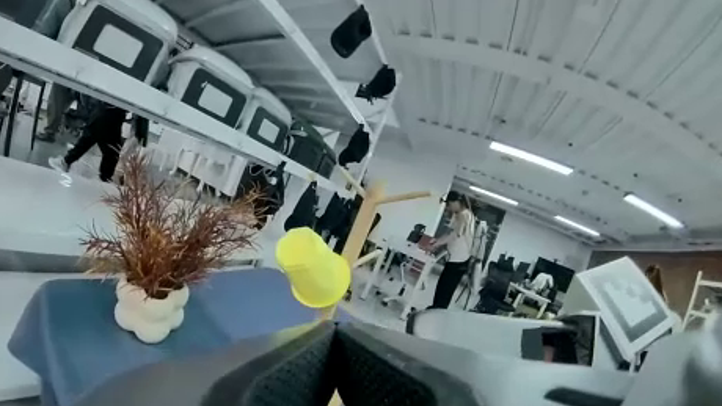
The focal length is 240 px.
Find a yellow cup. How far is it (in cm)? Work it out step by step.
Position in the image: (316, 273)
Opposite edges: (292, 287), (330, 249)
Size in the image = √((330 - 292)² + (287 - 249)²) = 54 px
Physical size ≈ 5.5 cm
Distance from the camera = focal length × physical size / size in the image = 240 × 5.5 / 54 = 24.4 cm
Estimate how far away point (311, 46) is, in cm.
78.1
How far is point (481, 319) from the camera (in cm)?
11.5
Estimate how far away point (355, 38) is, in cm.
88.9
